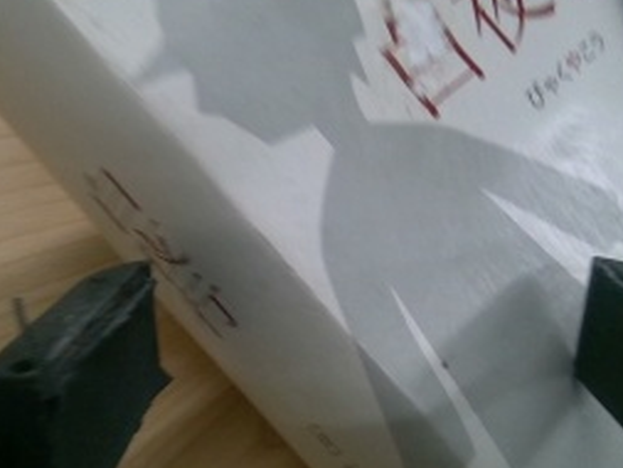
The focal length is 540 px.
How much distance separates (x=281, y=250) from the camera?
3.24 inches

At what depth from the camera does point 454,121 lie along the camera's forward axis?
0.108m

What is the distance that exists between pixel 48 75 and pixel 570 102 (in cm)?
10.2

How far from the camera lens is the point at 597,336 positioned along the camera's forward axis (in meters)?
0.087

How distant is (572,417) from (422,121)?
5.8 centimetres

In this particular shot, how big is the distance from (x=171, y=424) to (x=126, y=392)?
6.1 centimetres

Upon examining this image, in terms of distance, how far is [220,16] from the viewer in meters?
0.088

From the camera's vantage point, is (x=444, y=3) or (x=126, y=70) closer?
(x=126, y=70)

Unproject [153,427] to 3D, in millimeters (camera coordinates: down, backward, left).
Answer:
(49, -133, 40)

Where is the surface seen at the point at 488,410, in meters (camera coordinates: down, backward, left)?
(0.030, -0.088, -0.030)

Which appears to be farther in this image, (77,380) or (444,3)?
(444,3)

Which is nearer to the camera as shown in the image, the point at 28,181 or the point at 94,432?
the point at 94,432

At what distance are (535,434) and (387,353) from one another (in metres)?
0.030

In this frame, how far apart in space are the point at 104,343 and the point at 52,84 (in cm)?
5.8

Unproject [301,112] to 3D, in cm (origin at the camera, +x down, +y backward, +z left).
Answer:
(-2.0, -8.9, 0.2)

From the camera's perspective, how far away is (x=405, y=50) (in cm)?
9.7

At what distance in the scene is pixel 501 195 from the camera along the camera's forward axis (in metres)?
0.106

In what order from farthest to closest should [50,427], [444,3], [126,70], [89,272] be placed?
[89,272] → [444,3] → [126,70] → [50,427]

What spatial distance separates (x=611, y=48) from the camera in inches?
4.46

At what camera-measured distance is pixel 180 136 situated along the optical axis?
0.283 ft

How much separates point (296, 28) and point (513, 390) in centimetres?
7.1

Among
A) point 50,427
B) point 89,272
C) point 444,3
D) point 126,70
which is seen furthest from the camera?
point 89,272

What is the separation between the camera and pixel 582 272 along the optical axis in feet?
0.325
